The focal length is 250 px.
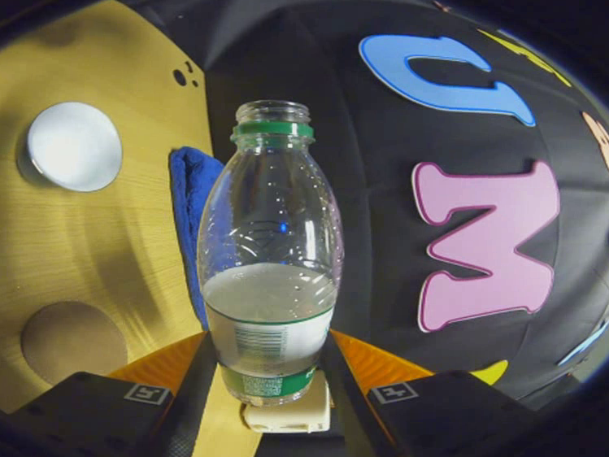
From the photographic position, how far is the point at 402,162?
0.383m

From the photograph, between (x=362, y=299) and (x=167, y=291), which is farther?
(x=362, y=299)

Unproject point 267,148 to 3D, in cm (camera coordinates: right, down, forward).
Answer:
(-1.4, -3.7, 9.5)

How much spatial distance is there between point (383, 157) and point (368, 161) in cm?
2.8

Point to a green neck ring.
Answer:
(273,129)

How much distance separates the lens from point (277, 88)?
1.390 ft

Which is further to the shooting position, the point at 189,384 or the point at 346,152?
the point at 346,152

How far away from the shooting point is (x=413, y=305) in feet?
1.321

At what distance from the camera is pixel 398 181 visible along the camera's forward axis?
1.279 feet

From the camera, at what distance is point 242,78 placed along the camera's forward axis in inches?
17.38

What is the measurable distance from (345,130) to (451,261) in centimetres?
31.9

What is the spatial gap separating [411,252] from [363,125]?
0.264 metres

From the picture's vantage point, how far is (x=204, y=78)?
1.456 feet

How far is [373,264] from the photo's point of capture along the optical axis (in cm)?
41.7

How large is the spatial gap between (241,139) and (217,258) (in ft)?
0.187

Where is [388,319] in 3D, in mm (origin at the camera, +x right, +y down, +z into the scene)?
(166, 187, 417)

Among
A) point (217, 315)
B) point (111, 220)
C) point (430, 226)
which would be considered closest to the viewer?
point (217, 315)

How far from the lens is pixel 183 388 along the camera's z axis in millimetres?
65
